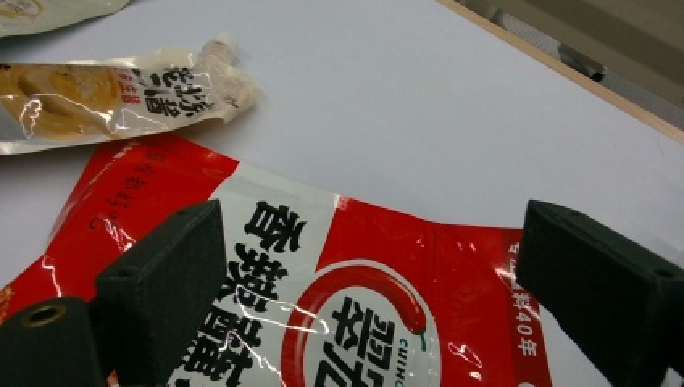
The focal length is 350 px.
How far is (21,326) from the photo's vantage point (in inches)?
2.03

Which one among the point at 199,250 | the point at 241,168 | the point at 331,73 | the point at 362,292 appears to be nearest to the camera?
the point at 199,250

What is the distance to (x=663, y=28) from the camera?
3.418 ft

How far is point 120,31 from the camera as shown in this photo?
0.802 ft

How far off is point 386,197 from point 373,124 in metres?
0.063

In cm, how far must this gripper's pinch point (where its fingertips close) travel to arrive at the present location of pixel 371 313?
6.1

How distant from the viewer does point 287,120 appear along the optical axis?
0.744 ft

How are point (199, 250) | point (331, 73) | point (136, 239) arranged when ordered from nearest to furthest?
point (199, 250) → point (136, 239) → point (331, 73)

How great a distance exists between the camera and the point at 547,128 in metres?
0.293

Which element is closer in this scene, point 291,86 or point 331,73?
point 291,86

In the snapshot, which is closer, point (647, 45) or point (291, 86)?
point (291, 86)

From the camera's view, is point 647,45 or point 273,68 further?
point 647,45

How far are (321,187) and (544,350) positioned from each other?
0.129 meters

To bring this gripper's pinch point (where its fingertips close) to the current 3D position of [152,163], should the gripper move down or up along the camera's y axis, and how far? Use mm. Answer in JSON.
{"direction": "up", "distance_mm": 20}

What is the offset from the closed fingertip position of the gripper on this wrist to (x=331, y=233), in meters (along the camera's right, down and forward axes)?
(-0.014, 0.014, 0.064)

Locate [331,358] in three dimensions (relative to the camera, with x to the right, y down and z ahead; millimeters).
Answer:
(-4, 64, 136)

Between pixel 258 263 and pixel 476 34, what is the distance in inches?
13.89

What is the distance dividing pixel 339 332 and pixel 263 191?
0.079m

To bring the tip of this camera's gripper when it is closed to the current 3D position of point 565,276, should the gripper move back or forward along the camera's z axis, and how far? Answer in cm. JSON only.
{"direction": "back", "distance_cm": 3.1}

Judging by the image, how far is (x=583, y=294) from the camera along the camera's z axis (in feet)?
0.251

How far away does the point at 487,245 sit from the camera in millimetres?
179

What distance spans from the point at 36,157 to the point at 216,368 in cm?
13.8

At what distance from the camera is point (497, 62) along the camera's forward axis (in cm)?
34.7

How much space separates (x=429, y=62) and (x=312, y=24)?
0.110 m

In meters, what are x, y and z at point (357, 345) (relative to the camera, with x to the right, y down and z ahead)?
(0.006, 0.062, 0.141)

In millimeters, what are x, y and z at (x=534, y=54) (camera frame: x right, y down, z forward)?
(237, -170, 426)

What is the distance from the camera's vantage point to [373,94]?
26.6 centimetres
